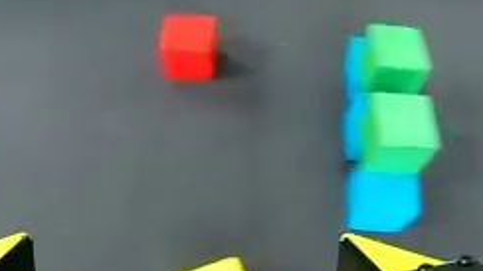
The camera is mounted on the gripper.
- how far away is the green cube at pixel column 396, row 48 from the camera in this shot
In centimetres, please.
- The camera sees the green cube at pixel column 396, row 48 at a depth of 20.3 cm.
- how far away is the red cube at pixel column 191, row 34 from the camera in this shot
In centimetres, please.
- The camera sees the red cube at pixel column 191, row 34 at a depth of 25.5 cm.
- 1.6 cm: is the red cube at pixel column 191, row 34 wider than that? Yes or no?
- Yes.
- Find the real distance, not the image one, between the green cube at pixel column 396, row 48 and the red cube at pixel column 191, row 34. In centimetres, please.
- The red cube at pixel column 191, row 34 lies at a distance from the green cube at pixel column 396, row 48 of about 12.2 cm.
